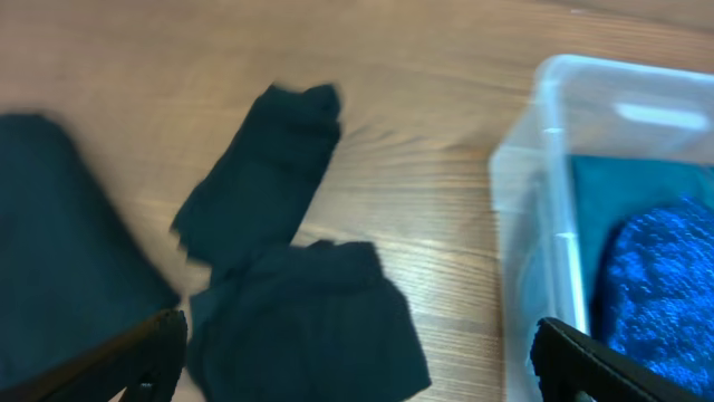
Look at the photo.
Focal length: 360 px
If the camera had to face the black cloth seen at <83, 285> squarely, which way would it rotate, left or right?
left

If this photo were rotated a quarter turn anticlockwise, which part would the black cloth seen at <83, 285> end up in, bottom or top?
bottom

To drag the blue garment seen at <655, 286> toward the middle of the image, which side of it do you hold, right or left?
left

